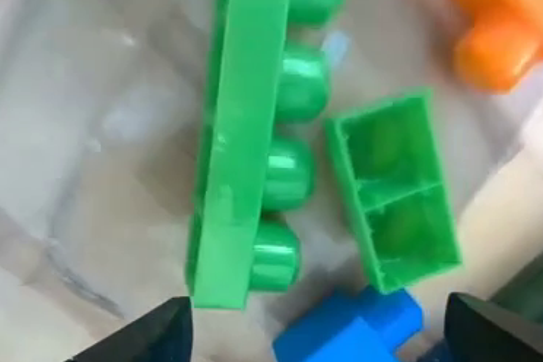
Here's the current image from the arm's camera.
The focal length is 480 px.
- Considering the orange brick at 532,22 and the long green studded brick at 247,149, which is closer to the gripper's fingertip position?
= long green studded brick
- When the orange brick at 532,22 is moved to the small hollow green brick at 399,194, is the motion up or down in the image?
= down
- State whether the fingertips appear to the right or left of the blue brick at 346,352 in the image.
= left
